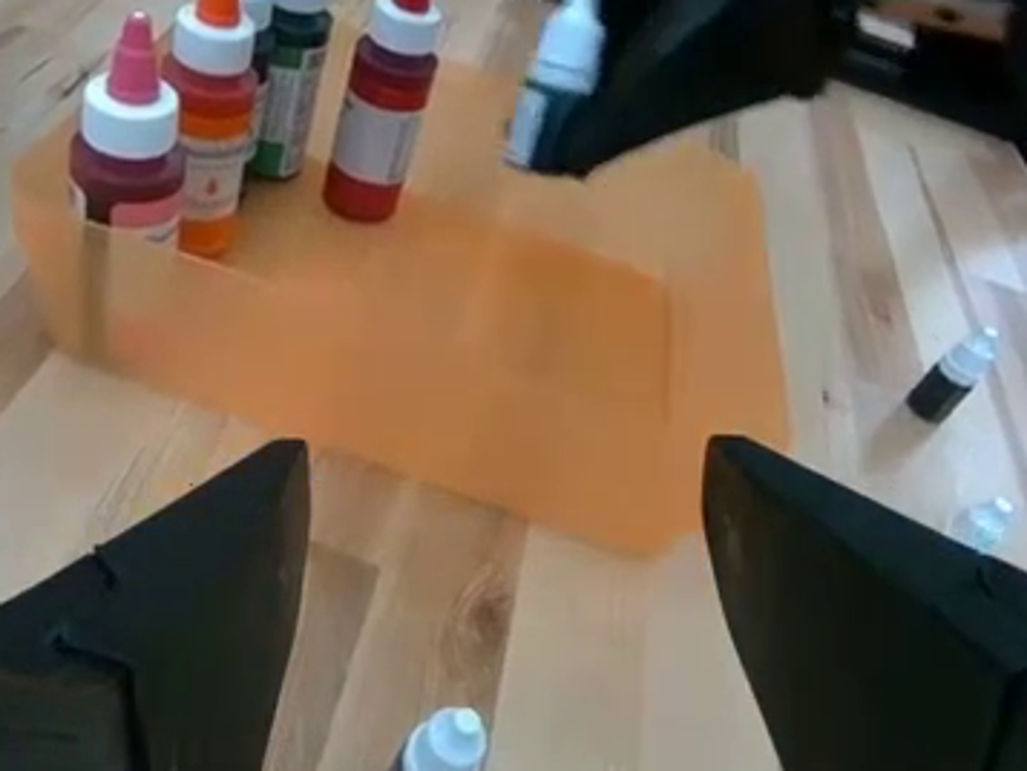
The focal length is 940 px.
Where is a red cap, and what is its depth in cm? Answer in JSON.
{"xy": [130, 84], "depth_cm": 26.4}
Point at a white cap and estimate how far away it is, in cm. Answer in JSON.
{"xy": [444, 749], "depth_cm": 21.3}
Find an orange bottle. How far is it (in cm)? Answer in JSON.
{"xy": [208, 73], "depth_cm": 31.7}
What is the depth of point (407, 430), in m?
0.30
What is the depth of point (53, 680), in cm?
5.5
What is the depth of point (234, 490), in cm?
9.0
